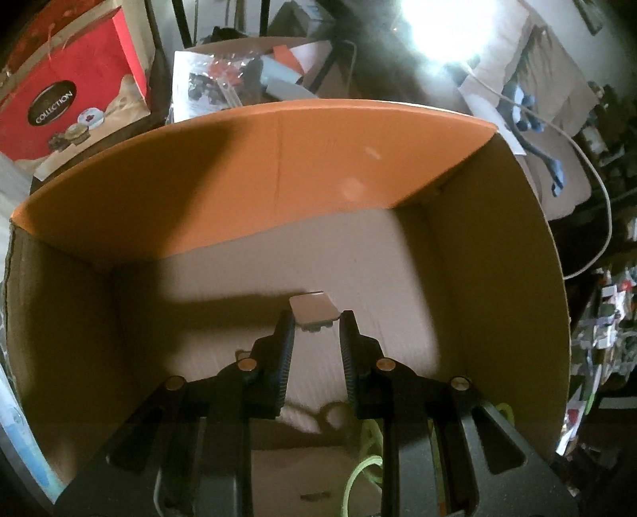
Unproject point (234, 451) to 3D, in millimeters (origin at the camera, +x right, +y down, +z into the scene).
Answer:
(-18, 44, 41)

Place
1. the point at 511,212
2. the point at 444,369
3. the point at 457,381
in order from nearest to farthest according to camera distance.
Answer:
1. the point at 457,381
2. the point at 511,212
3. the point at 444,369

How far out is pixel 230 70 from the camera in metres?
0.331

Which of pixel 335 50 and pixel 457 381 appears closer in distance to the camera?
pixel 457 381

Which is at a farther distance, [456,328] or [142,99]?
[142,99]

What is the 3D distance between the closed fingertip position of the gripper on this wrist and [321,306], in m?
0.011

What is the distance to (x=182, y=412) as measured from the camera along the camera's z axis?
52 mm

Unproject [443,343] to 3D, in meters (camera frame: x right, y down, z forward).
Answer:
(0.105, 0.068, 0.170)

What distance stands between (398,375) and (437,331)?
0.126m

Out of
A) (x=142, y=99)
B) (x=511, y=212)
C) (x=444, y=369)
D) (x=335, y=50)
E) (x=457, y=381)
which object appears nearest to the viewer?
(x=457, y=381)

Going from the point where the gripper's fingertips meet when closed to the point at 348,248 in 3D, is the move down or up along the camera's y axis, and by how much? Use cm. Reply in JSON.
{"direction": "up", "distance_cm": 4.3}

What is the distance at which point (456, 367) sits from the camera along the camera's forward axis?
0.167 metres

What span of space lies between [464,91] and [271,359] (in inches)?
14.66

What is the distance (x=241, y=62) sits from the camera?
33.7cm

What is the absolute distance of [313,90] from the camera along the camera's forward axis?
37.2 centimetres

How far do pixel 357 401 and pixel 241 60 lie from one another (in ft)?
1.713

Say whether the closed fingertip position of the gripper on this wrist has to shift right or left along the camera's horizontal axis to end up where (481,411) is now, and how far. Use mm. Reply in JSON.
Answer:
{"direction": "right", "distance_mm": 49}

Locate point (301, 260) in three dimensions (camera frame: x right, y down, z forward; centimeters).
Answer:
(-0.8, 0.1, 16.5)

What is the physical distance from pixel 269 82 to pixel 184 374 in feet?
1.432

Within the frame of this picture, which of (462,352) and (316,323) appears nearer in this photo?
(316,323)

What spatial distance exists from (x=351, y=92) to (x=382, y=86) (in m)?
0.081

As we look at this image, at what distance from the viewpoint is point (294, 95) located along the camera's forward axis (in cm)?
32.9

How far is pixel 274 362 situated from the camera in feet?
0.254

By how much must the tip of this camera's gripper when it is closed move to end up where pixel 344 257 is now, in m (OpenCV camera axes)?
(0.022, -0.036, 0.039)

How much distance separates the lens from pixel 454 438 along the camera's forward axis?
44mm

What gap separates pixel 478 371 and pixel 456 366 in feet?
0.069

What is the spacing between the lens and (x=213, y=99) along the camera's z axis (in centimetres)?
31.4
